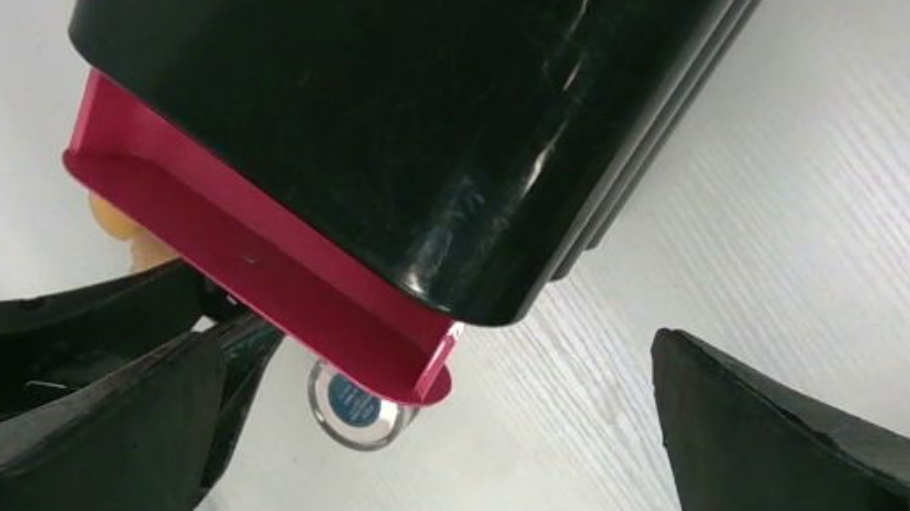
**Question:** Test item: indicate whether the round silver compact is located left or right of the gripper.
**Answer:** left

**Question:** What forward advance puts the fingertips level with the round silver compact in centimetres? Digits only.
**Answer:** 12.5

